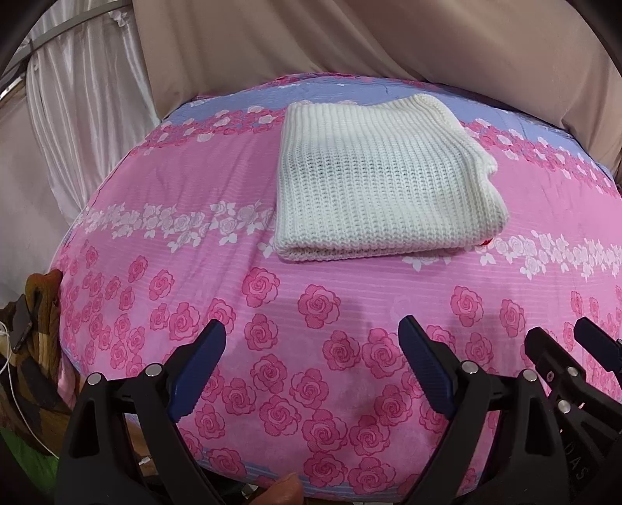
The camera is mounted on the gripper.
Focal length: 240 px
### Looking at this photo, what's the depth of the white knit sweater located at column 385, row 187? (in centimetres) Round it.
20 cm

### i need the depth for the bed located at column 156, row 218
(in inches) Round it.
11 in

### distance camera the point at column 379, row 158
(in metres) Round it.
0.20 m

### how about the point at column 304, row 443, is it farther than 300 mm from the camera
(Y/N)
N

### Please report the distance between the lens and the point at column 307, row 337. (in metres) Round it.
0.19 m

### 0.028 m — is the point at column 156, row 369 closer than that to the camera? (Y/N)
N

